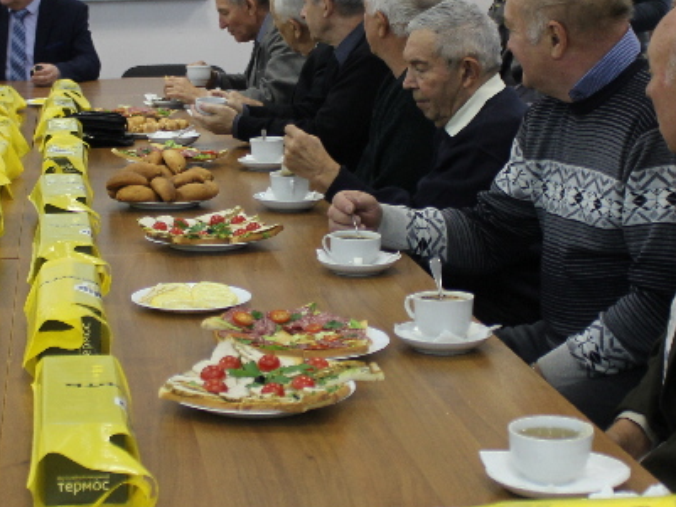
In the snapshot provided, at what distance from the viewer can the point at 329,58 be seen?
4.92 meters

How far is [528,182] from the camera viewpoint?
10.1ft

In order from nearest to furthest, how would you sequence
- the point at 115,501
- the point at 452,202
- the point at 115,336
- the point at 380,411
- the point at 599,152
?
1. the point at 115,501
2. the point at 380,411
3. the point at 115,336
4. the point at 599,152
5. the point at 452,202

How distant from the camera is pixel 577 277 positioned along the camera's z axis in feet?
9.35

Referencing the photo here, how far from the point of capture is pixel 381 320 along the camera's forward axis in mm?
2416

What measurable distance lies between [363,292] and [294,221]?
738 mm

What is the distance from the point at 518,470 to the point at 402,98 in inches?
93.8

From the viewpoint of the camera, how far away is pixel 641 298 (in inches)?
103

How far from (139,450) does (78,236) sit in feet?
2.44

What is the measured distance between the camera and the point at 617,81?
283cm

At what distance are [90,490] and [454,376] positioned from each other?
2.35 ft

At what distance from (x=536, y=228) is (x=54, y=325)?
1.41 meters

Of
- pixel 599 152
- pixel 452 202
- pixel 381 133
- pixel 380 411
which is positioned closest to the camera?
pixel 380 411

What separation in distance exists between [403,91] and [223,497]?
2.45 meters

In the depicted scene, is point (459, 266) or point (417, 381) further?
point (459, 266)

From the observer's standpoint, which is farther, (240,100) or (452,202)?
(240,100)

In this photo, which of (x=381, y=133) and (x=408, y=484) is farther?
(x=381, y=133)

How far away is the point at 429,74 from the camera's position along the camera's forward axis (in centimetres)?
343

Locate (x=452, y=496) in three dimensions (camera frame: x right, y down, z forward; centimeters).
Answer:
(12, 26, 165)

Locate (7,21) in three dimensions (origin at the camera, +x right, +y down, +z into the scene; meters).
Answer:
(-1.62, -1.14, 7.17)

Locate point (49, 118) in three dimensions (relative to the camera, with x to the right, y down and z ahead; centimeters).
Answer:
(-89, -42, 452)

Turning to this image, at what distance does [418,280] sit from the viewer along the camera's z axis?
8.89ft

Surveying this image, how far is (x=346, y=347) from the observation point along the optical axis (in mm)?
2136
